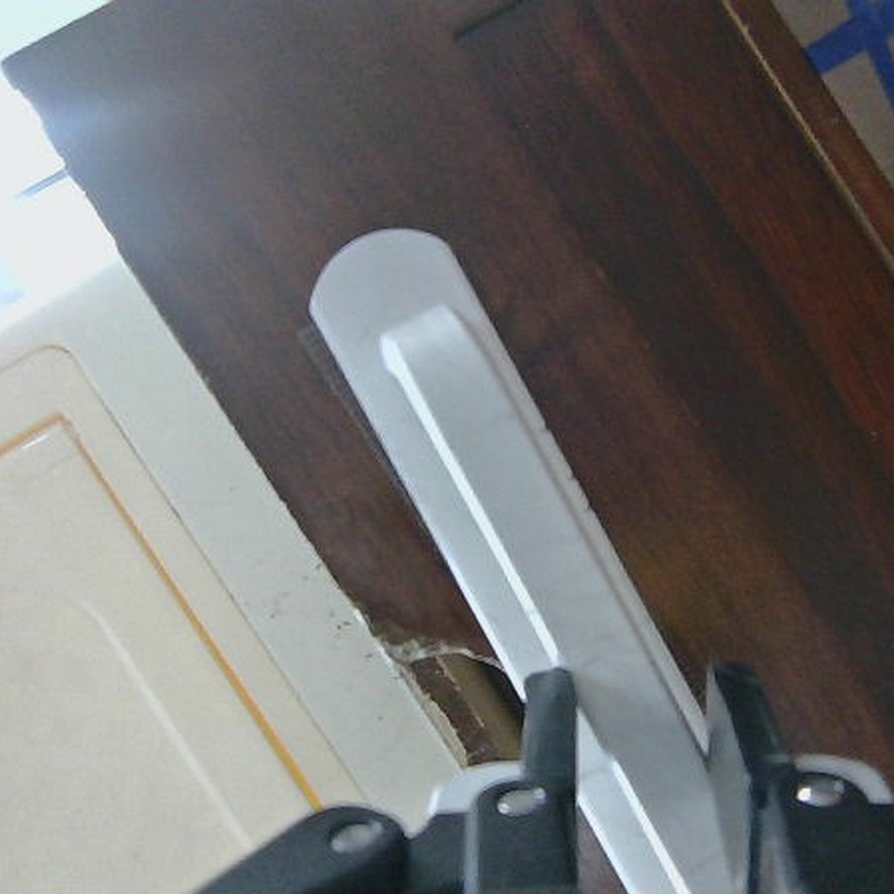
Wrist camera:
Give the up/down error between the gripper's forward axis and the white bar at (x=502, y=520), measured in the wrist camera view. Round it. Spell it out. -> Three centimetres up.
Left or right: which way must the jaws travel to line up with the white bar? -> Left.
